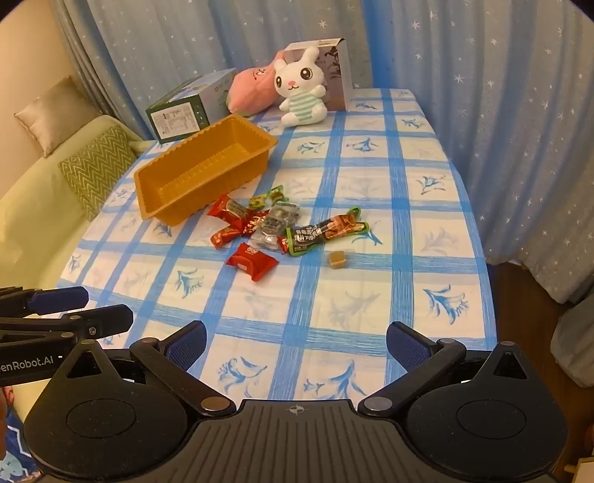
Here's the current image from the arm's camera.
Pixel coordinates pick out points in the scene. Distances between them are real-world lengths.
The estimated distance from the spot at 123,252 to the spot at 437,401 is 56 centimeters.
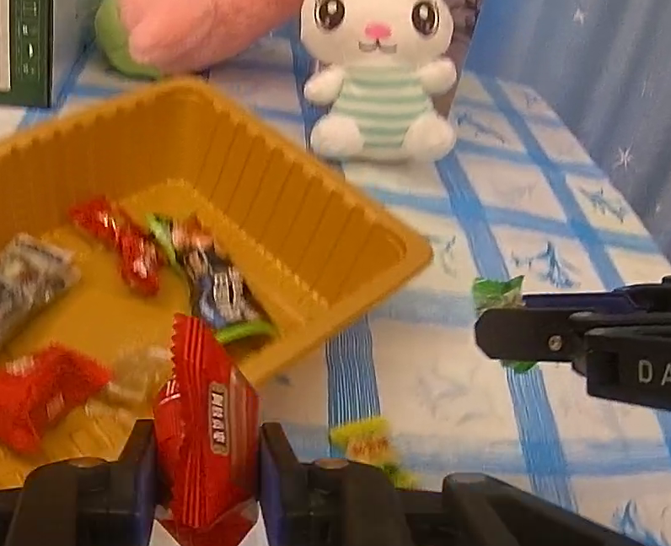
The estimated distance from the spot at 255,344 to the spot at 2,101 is 32 centimeters.
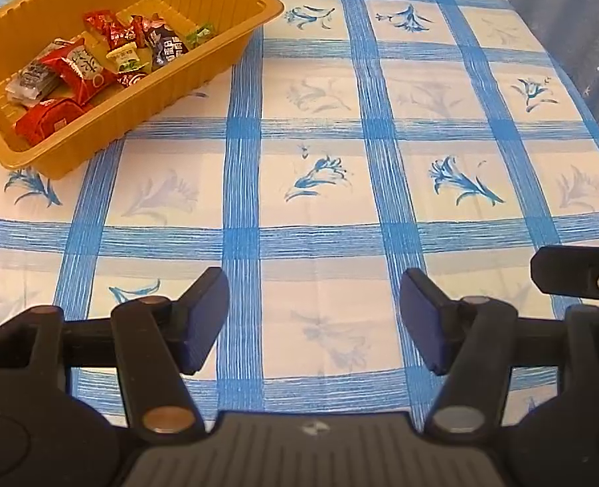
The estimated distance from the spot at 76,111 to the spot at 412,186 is 29 centimeters.
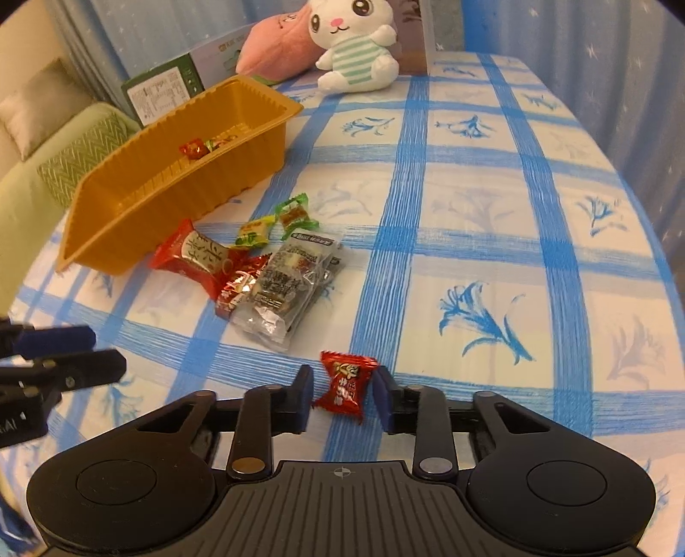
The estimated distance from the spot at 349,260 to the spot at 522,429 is 17 centimeters.
